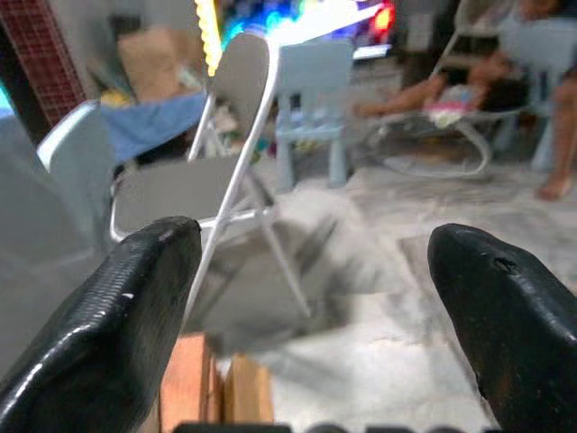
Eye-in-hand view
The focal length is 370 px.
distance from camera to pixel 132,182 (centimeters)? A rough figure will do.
94 centimeters.
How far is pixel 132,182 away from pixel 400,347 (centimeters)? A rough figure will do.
81 centimeters.
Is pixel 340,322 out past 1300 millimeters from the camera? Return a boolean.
False
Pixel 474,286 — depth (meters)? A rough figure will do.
0.08 meters.
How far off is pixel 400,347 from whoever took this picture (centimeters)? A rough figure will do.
94 centimeters.
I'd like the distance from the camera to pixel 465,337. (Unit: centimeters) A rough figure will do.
8 centimeters.
